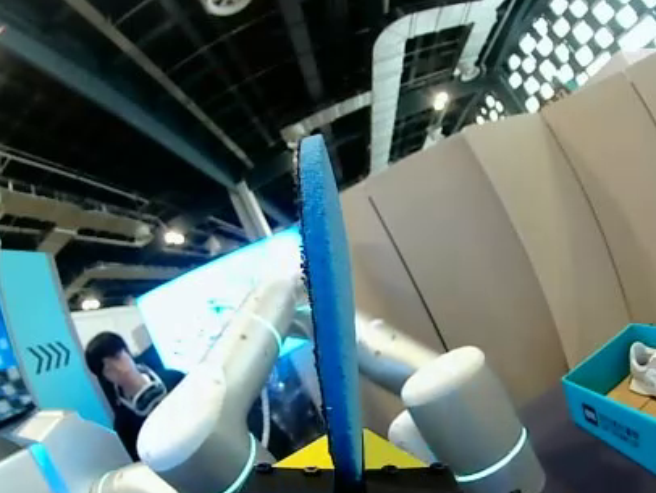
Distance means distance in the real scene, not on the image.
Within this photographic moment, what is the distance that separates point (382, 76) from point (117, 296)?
596.4cm

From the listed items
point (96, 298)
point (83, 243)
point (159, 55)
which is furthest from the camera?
point (96, 298)

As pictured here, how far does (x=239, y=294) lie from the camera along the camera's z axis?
182.8cm

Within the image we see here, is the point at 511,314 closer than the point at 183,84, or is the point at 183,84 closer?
the point at 511,314

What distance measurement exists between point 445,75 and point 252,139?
3.479 metres

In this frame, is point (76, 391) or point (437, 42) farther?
point (437, 42)

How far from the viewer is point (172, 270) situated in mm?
6038

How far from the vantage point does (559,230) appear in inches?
68.97

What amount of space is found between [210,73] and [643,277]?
512.2 centimetres

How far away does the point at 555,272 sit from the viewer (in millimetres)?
1685

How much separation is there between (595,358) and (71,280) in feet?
21.928

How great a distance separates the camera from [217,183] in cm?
568.8

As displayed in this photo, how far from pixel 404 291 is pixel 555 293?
0.919 meters

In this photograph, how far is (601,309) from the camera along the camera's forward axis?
1680 mm

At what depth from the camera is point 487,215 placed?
5.865 feet

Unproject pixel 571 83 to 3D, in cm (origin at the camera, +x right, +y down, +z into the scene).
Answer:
(339.8, -260.4, 362.6)

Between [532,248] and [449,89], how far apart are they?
14.865 feet

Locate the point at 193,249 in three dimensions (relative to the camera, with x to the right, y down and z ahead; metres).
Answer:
(-2.591, -0.011, 6.209)

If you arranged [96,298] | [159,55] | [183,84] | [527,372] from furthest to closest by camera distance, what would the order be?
[96,298]
[183,84]
[159,55]
[527,372]

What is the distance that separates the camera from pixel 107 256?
5.264 meters

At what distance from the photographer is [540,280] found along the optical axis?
1665 mm

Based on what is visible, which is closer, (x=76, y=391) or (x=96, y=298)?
(x=76, y=391)

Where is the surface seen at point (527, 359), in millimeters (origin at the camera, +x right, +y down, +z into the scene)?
(1188, 634, 1689)
